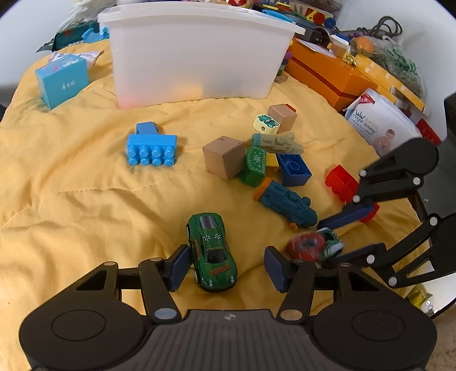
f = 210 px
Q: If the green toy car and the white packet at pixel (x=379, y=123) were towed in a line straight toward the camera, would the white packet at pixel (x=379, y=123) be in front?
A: no
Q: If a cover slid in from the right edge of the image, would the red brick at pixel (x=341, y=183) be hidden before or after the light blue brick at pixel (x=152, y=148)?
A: before
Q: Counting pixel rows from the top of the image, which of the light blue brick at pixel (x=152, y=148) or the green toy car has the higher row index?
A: the green toy car
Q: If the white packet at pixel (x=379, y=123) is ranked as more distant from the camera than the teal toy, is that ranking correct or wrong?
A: correct
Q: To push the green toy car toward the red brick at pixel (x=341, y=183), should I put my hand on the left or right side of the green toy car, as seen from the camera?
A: left
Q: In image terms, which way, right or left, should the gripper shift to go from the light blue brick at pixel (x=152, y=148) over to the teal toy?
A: right
